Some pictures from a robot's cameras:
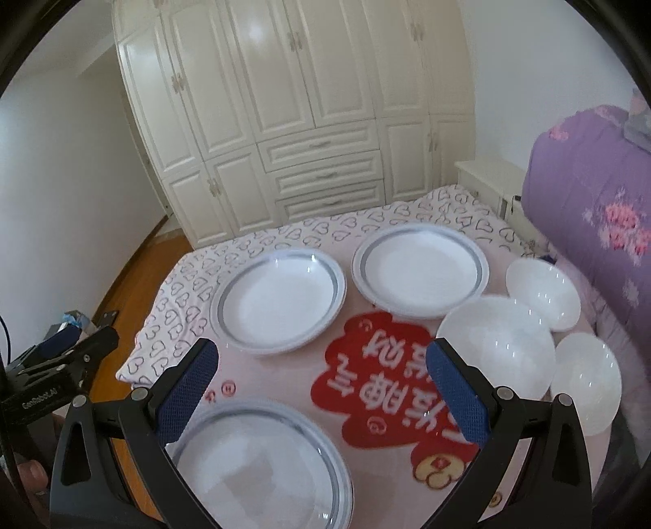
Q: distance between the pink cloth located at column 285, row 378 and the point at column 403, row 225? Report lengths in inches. 12.3 inches
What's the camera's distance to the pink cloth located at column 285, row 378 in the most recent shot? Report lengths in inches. 10.8 inches
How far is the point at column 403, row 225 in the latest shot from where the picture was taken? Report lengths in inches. 16.5 inches
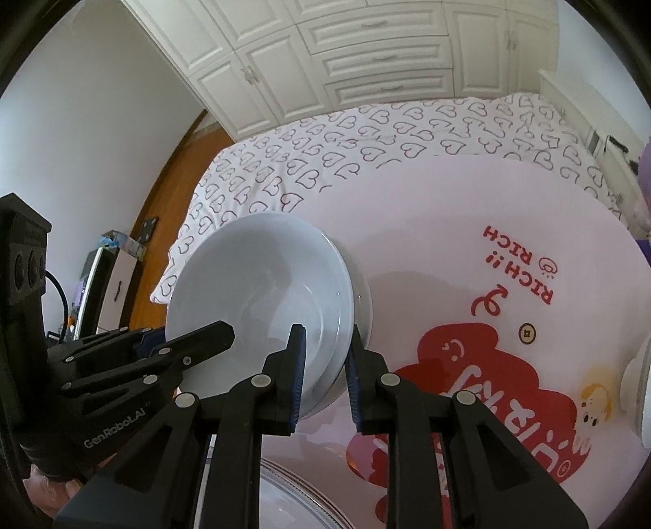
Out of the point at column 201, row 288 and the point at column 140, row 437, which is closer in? the point at column 140, row 437
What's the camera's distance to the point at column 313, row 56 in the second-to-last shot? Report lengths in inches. 44.2 inches
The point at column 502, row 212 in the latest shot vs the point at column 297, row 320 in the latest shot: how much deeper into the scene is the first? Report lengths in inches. 1.2 inches
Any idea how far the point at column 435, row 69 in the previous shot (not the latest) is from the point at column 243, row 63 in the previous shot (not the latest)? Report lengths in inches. 49.7 inches
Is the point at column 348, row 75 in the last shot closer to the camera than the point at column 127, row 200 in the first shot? yes
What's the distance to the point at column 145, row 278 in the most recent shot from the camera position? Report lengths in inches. 59.5 inches
